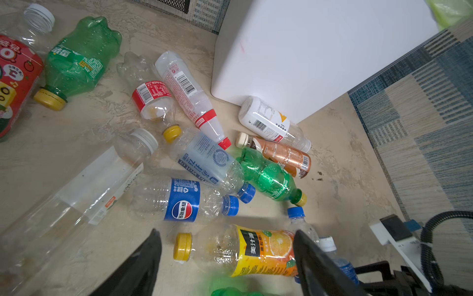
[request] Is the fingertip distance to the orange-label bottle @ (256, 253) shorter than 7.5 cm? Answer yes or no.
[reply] no
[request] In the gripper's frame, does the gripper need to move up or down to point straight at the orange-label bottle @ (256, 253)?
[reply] down
